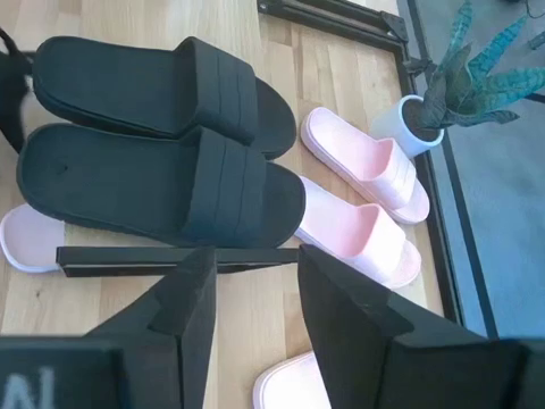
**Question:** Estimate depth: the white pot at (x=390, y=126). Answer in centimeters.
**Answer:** The distance between the lens and the white pot at (x=390, y=126) is 60.7 centimeters.

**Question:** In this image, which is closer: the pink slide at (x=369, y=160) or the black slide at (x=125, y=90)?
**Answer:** Of the pink slide at (x=369, y=160) and the black slide at (x=125, y=90), the shallower in depth is the black slide.

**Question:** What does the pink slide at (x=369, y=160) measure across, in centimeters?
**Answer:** The width across the pink slide at (x=369, y=160) works out to 9.7 centimeters.

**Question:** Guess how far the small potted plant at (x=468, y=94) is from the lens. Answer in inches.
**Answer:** Seen from the camera, the small potted plant at (x=468, y=94) lies at a depth of 20.2 inches.

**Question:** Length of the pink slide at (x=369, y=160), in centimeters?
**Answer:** Taking its longest dimension, the pink slide at (x=369, y=160) measures about 25.6 centimeters.

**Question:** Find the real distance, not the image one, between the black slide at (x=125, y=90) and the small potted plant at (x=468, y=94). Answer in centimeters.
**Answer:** Measured point to point, the black slide at (x=125, y=90) and the small potted plant at (x=468, y=94) are 47.4 centimeters apart.

